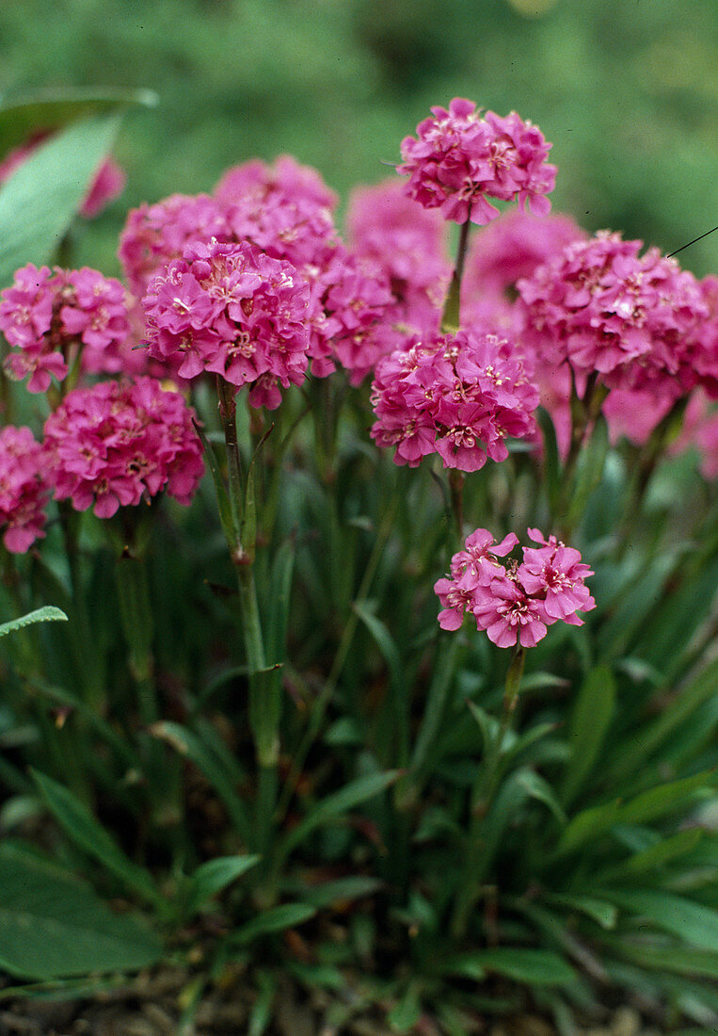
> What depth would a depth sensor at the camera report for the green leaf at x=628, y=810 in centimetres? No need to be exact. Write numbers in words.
Twenty-seven centimetres
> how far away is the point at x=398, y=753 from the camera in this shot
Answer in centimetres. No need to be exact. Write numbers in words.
Twenty-nine centimetres
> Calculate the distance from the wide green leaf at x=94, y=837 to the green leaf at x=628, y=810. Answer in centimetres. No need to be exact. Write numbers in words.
Eleven centimetres
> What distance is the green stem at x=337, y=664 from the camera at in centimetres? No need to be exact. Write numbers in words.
Twenty-nine centimetres
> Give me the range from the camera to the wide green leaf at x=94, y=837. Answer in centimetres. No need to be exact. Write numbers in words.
Twenty-seven centimetres
